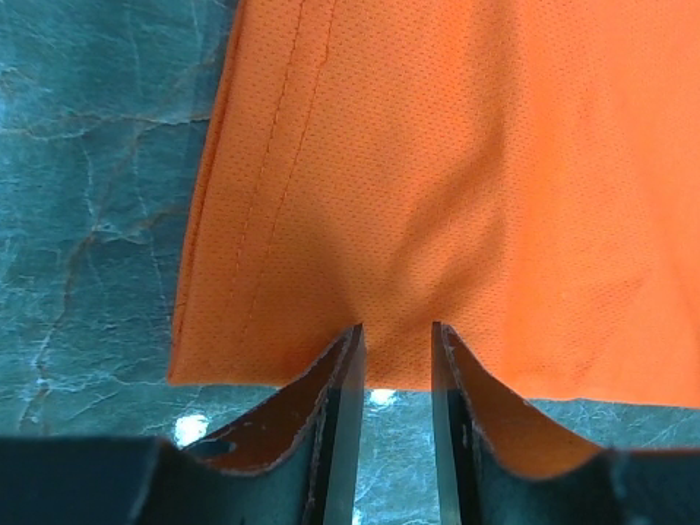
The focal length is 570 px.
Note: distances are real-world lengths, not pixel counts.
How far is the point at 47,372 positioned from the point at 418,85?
10.3 centimetres

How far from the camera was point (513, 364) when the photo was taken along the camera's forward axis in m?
0.18

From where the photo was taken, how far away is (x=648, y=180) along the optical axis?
0.18 meters

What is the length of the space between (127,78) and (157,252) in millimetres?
35

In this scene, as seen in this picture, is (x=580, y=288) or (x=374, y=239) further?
(x=580, y=288)

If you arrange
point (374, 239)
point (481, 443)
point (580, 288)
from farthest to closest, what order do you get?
point (580, 288)
point (374, 239)
point (481, 443)

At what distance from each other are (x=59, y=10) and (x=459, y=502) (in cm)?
10.8

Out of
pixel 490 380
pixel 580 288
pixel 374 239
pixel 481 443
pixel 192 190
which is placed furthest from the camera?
pixel 580 288

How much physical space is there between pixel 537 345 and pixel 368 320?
64 mm

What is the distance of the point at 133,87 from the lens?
0.11 metres

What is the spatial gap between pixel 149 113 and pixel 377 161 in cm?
5.1

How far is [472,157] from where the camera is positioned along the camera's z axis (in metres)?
0.15

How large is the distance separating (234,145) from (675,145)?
148 millimetres

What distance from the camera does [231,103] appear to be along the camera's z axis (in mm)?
121

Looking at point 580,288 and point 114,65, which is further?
point 580,288

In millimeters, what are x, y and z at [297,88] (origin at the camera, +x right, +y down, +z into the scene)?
(-11, -38, 126)

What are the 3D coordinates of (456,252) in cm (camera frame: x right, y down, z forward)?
(2.9, -0.3, 15.5)

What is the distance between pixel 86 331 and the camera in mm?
124

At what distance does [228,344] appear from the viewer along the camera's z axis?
13.7cm

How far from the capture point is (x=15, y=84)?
0.11 m

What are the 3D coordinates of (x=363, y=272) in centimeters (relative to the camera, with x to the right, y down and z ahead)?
(0.4, 0.3, 14.6)

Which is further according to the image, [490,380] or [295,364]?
[295,364]

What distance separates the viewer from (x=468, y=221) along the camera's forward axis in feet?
0.50
